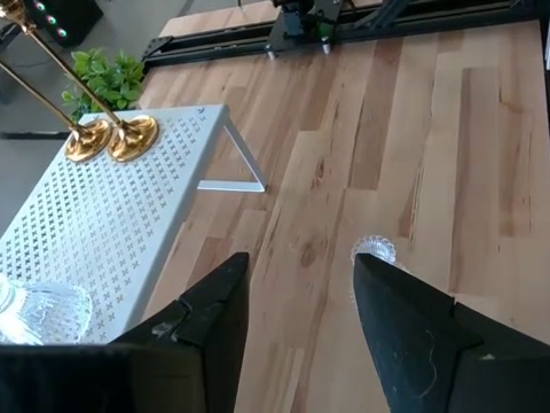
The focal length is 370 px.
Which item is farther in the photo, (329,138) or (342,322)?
(329,138)

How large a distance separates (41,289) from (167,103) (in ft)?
1.61

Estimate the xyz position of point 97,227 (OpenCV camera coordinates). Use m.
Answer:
(-0.181, 0.022, 0.374)

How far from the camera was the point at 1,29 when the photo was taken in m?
3.23

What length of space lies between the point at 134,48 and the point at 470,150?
2915 mm

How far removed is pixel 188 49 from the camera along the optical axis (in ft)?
2.61

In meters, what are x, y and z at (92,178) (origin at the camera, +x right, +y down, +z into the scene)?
(-0.211, -0.032, 0.422)

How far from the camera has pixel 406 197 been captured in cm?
45.6

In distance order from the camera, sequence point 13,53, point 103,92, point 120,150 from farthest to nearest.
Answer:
point 13,53
point 103,92
point 120,150

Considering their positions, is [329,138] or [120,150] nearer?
[120,150]

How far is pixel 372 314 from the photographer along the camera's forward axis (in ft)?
0.29

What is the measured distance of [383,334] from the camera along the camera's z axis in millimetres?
83

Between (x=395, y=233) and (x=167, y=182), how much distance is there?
26.2cm

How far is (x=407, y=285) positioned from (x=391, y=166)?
1.404ft

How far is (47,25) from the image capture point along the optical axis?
3.06 m

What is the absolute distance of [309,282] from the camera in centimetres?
43.5

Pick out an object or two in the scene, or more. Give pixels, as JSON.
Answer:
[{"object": "clear glass holder", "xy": [375, 249]}]

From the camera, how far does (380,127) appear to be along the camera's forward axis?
1.728 feet
